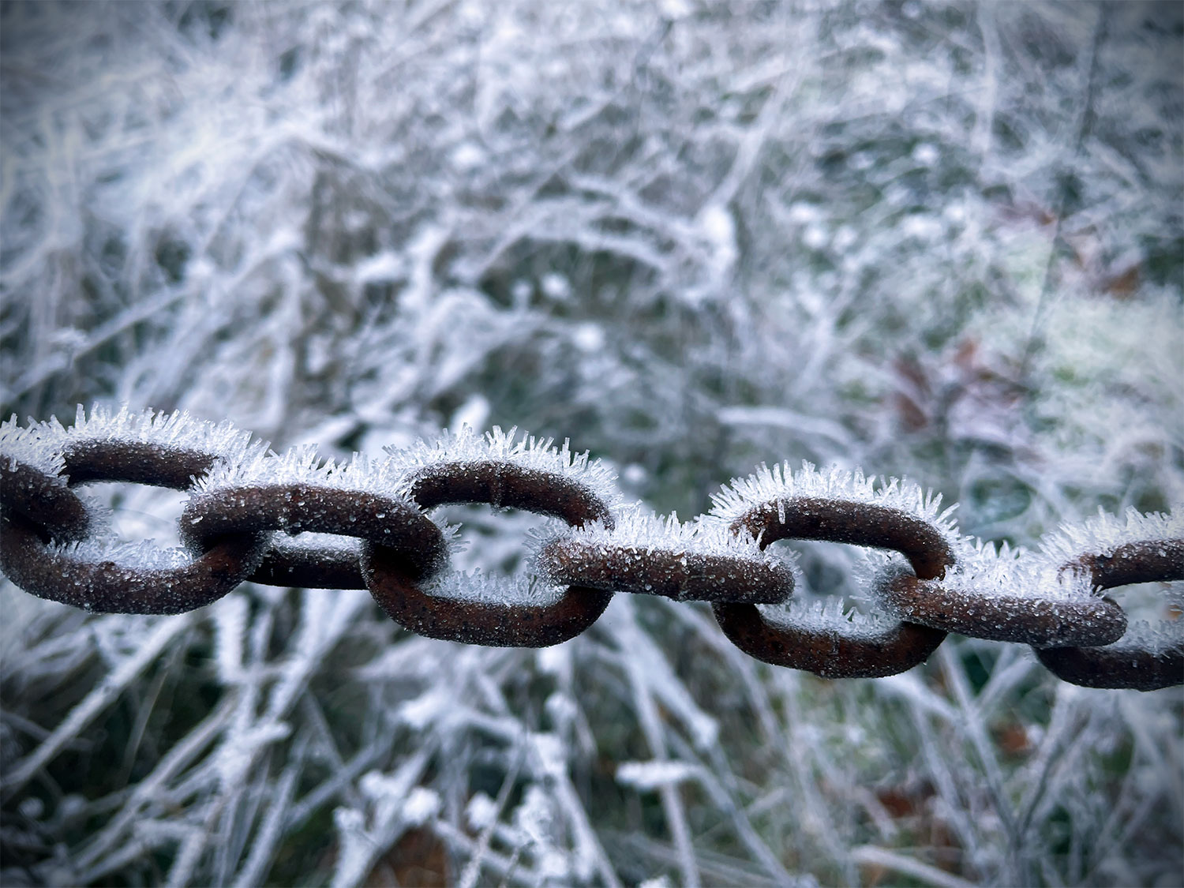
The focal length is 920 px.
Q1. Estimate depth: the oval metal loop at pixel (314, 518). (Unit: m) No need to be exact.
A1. ~0.17 metres

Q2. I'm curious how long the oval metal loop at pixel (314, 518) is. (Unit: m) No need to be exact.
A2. ~0.05 metres

